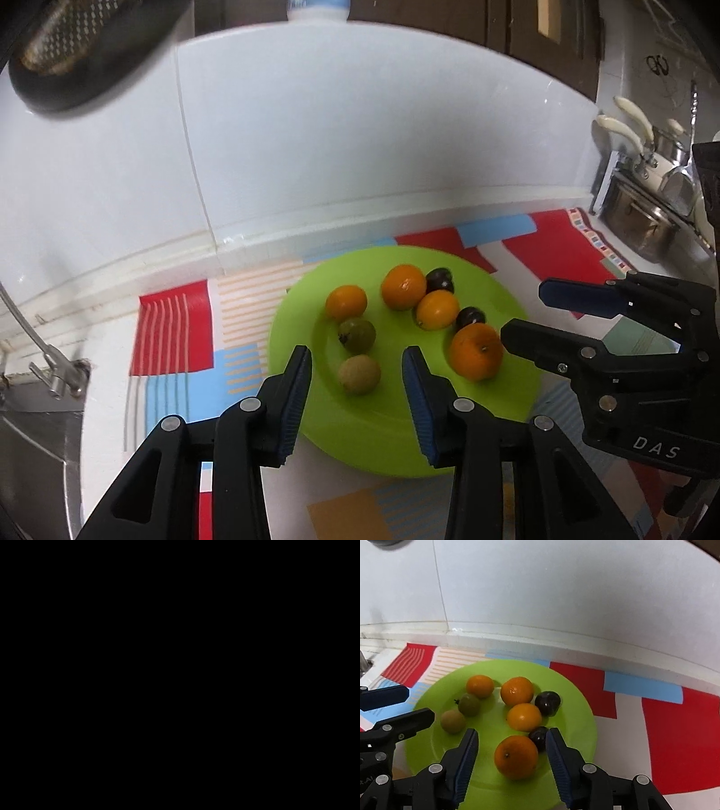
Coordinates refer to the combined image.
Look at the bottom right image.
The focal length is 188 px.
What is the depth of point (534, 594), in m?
0.238
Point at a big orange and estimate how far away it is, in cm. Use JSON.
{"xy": [516, 758], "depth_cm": 14.9}
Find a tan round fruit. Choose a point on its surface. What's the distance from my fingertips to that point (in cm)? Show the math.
Where the fingertips would meet: pixel (513, 733), depth ~ 12.9 cm
Tan round fruit: pixel (452, 722), depth ~ 20.1 cm
Ahead = object depth - fingertip depth = 20.1 - 12.9 = 7.2 cm
Right of the fingertips ~ -6.8 cm
Down from the fingertips ~ 0.8 cm
Distance = sqrt(ahead**2 + right**2 + down**2) = sqrt(7.2**2 + (-6.8)**2 + 0.8**2) = 9.9 cm
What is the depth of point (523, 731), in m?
0.197
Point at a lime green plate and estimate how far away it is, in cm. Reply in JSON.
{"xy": [509, 796], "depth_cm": 14.8}
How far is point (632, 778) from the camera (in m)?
0.156
